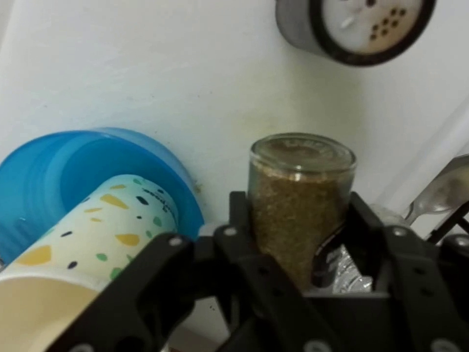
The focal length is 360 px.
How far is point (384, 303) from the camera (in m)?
0.095
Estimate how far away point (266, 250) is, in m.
0.146
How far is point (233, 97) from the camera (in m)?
0.208
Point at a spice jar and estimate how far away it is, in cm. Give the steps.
Position in the image: (302, 164)
Edge pixels: (250, 203), (344, 218)
Span in pixels = sqrt((344 - 250)^2 + (218 - 203)^2) = 95 px
Actual span ≈ 3.8 cm
Distance from the camera = focal length * actual span / span in pixels = 360 * 3.8 / 95 = 14.4 cm
